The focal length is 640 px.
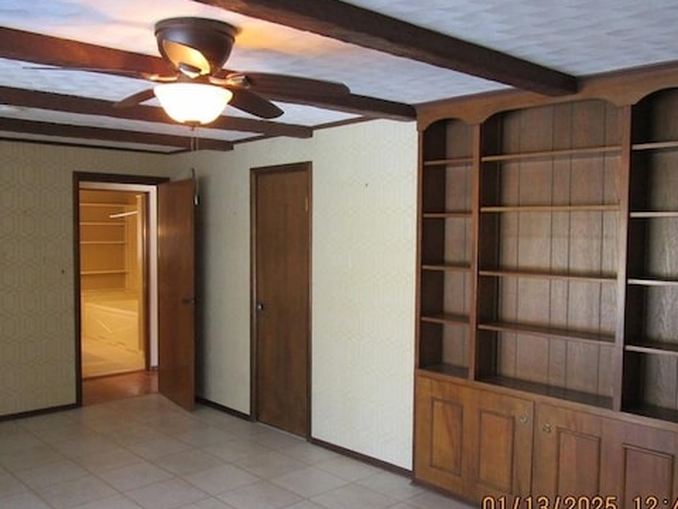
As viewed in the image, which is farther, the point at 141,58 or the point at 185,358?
the point at 185,358

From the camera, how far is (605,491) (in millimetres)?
3243

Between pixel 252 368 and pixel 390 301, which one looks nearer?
pixel 390 301

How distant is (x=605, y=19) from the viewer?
235cm

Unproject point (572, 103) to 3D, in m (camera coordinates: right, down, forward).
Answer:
(1.26, -0.81, 3.53)

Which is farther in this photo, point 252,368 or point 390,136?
point 252,368

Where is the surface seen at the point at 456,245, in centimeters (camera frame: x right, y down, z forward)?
(74, -6, 408)

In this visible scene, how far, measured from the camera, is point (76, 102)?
11.6ft

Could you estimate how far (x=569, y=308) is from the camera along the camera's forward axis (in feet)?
11.8

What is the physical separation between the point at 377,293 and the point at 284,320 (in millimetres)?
1077

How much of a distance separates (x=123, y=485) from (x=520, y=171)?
309cm

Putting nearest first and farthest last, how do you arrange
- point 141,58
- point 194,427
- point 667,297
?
1. point 141,58
2. point 667,297
3. point 194,427

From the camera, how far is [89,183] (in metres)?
6.09

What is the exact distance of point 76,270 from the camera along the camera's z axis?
18.7ft

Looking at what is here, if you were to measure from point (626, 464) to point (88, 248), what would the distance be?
7940 millimetres

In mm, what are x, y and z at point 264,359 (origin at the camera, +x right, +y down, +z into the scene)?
(-625, 884, 5338)

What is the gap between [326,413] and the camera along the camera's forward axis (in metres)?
4.76

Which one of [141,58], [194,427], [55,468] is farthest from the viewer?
[194,427]

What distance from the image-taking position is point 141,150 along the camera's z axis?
20.2 ft

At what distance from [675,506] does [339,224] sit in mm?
2620

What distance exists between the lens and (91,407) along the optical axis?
571 cm

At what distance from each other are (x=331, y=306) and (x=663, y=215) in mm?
2366

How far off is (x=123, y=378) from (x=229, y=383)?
1807 mm
